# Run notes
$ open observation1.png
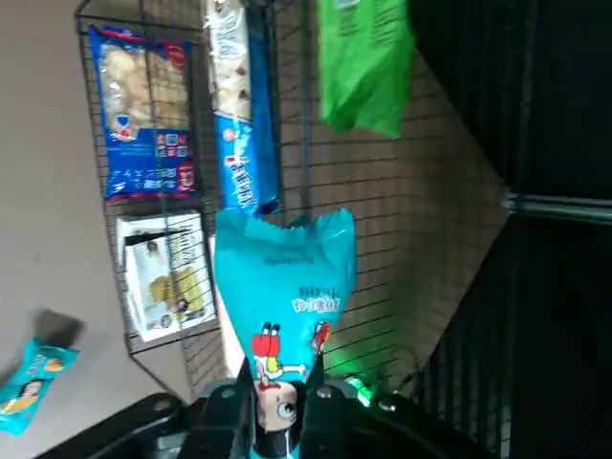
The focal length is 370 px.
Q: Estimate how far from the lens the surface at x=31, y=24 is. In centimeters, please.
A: 41.6 centimeters, roughly.
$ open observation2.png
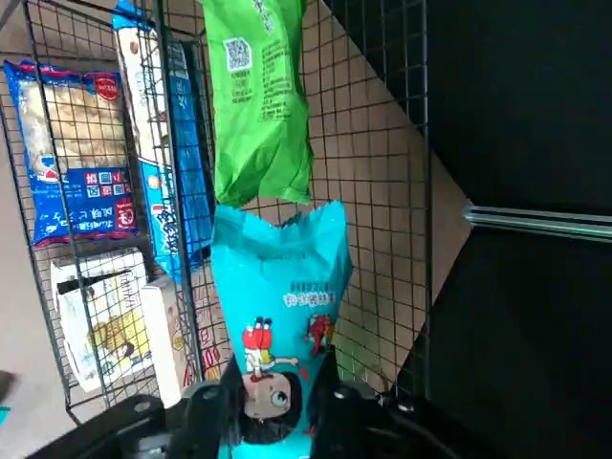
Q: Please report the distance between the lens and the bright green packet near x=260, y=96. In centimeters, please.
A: It's about 17.7 centimeters away.
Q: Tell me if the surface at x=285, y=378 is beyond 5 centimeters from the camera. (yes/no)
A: Yes.
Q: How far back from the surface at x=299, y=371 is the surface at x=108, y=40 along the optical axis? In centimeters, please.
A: By about 34.0 centimeters.
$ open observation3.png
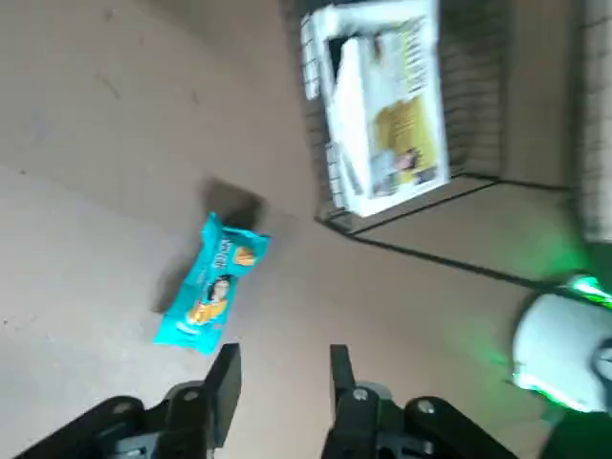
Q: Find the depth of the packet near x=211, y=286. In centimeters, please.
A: Close to 28.9 centimeters.
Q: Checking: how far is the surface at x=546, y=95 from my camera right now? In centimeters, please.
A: 42.6 centimeters from the camera.
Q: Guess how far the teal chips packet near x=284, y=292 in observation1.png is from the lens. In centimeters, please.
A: Somewhere near 12.1 centimeters.
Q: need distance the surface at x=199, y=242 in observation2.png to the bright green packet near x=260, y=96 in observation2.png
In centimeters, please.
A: 20.7 centimeters
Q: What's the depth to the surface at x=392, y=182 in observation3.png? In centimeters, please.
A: That's 30.6 centimeters.
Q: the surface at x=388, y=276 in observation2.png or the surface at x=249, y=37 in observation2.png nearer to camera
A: The surface at x=249, y=37 in observation2.png is nearer the lens.
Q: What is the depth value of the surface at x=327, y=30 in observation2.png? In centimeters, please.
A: Approximately 64.2 centimeters.
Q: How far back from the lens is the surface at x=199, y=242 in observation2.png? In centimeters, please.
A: Somewhere near 35.3 centimeters.
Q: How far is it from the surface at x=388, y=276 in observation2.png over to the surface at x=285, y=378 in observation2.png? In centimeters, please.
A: My estimate is 68.5 centimeters.
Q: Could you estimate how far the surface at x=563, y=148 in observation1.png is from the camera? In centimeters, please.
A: 70.1 centimeters from the camera.
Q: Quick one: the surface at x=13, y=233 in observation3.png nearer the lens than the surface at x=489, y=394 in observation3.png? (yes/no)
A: Yes.
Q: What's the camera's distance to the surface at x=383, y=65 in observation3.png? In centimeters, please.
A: 27.2 centimeters or so.
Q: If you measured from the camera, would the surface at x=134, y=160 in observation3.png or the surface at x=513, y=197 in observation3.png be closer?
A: The surface at x=134, y=160 in observation3.png sits closer.
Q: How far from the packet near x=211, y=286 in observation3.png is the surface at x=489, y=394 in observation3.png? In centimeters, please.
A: ~46.8 centimeters
